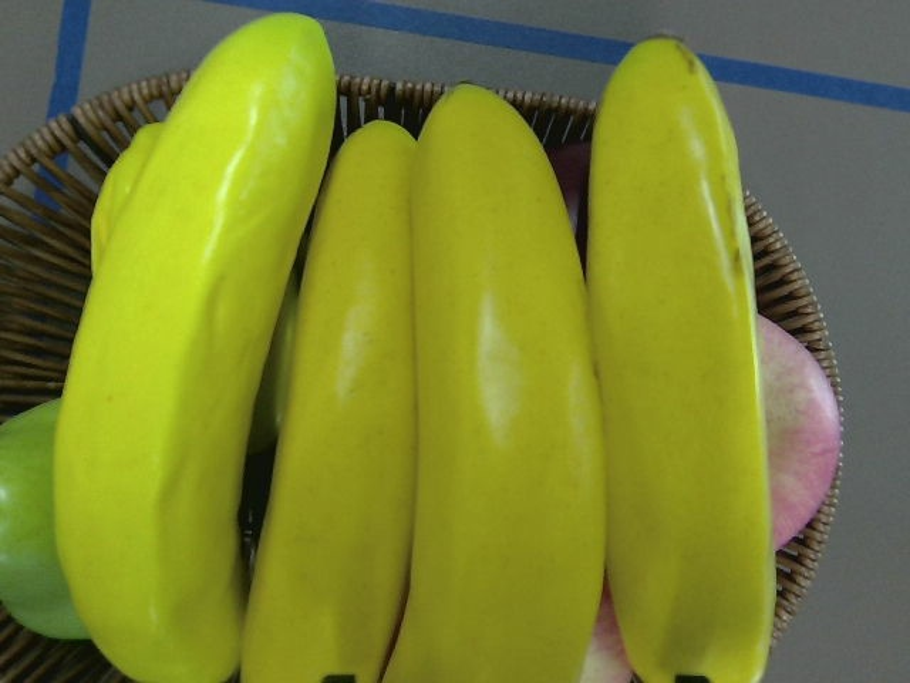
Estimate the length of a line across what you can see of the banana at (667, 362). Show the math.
Physical size ≈ 3.3 cm
Edges: (597, 367), (756, 356)
Size in pixels = sqrt((756 - 597)^2 + (367 - 356)^2) = 159 px
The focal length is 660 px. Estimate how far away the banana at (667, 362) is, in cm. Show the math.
Depth = focal length * physical size / size in pixels = 660 * 3.3 / 159 = 13.7 cm
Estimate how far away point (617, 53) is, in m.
0.270
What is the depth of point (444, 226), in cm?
14.9
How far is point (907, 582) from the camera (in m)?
0.281
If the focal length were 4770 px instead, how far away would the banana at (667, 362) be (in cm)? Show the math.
Depth = focal length * physical size / size in pixels = 4770 * 3.3 / 159 = 99.0 cm
